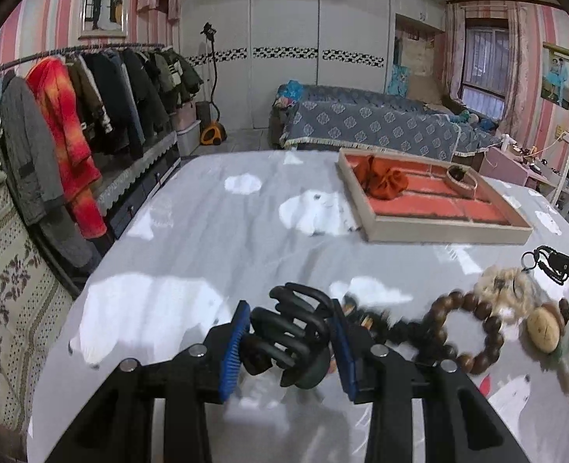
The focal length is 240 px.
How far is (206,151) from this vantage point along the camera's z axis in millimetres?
2720

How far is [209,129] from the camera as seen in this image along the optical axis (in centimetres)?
285.6

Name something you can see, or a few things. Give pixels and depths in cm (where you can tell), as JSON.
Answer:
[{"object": "clothes rack", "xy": [73, 115]}, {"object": "black scrunchie", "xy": [407, 334], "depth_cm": 16.6}]

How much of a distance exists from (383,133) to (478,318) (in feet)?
5.129

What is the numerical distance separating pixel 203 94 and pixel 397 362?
12.140 feet

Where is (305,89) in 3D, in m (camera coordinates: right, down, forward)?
(0.261, -1.814, 2.679)

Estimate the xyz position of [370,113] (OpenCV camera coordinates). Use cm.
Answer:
(56.2, -78.4, 137.6)

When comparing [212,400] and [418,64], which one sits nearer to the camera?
[212,400]

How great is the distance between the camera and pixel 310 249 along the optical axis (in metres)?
0.265

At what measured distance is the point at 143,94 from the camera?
1.239 meters

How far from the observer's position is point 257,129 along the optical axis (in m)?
3.365

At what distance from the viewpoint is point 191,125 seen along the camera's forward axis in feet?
8.554

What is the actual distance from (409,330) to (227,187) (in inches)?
12.55

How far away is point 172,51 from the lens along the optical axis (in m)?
1.688

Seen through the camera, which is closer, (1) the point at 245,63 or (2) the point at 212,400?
(2) the point at 212,400

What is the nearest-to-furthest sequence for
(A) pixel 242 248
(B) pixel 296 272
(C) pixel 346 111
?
(B) pixel 296 272, (A) pixel 242 248, (C) pixel 346 111

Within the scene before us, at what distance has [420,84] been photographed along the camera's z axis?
278.8cm

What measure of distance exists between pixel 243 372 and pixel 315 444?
0.252ft
